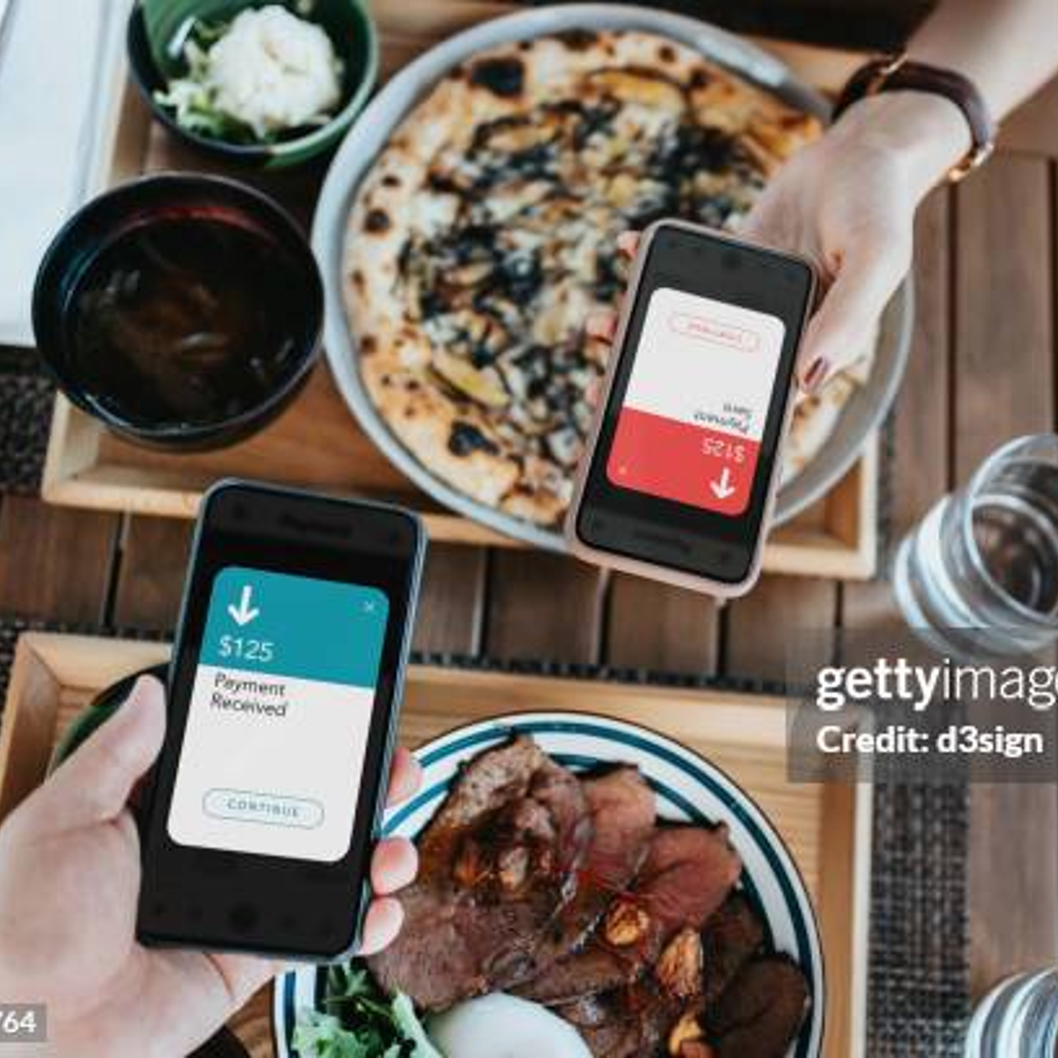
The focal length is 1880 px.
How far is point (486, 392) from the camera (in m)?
0.773
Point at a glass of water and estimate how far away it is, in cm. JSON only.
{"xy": [1022, 551], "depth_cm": 79.6}
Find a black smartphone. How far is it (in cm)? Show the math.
Position in the image: (278, 724)
Endpoints: (237, 947), (320, 496)
Size in the image = sqrt((320 - 237)^2 + (947 - 496)^2) = 459 px
Actual size: about 15.7 cm
Depth = focal length * actual size / size in the image = 1880 * 15.7 / 459 = 64.3 cm
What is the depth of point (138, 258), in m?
0.728
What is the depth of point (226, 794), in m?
0.636
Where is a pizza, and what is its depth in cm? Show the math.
Position in the image: (540, 245)
Endpoints: (405, 442), (675, 42)
Size in the image = sqrt((675 - 405)^2 + (442 - 42)^2) = 483 px
Actual size: about 20.1 cm
Depth = focal length * actual size / size in the image = 1880 * 20.1 / 483 = 78.2 cm
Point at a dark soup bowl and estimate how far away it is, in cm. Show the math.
Position in the image: (180, 309)
Endpoints: (32, 304), (322, 317)
Size in the image = sqrt((322 - 32)^2 + (317 - 304)^2) = 290 px
Actual size: about 11.2 cm
Depth = focal length * actual size / size in the image = 1880 * 11.2 / 290 = 72.6 cm
